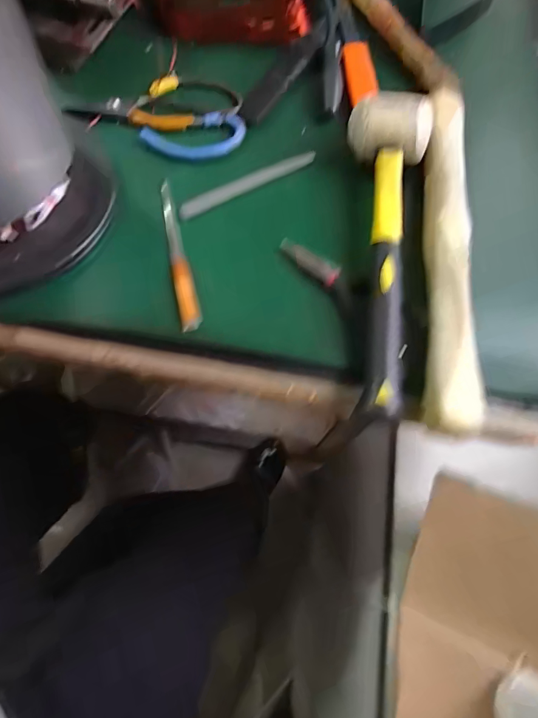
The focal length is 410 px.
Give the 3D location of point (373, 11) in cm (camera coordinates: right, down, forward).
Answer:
(12.0, -39.7, 47.0)

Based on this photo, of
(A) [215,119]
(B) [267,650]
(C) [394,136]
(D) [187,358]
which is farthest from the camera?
(B) [267,650]

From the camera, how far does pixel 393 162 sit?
0.342 metres

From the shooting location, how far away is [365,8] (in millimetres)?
477

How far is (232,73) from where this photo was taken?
442mm

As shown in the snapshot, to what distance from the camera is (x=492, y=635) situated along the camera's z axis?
1.197 feet

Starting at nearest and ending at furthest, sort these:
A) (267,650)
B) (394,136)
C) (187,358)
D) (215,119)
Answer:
(187,358)
(394,136)
(215,119)
(267,650)

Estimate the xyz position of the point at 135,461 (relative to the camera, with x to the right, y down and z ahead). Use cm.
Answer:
(-33.4, 25.7, 102.9)

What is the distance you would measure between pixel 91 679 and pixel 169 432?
2.272 feet

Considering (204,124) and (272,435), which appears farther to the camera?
(272,435)

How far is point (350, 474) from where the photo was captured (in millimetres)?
912

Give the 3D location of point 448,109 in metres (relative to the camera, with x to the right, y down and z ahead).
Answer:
(0.160, -0.223, 0.368)

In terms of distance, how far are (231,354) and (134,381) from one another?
84.1 cm

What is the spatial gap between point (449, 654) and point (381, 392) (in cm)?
27.3

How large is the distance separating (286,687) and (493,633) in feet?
2.377

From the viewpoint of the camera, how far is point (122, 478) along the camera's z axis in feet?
3.343

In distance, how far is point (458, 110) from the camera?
1.210 feet

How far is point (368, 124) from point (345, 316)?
17.0 centimetres

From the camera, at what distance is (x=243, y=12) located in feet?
1.485

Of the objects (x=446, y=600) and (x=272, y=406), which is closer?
(x=446, y=600)

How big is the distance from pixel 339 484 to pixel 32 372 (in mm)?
863

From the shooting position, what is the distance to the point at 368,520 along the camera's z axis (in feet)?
2.810

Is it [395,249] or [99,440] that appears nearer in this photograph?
[395,249]
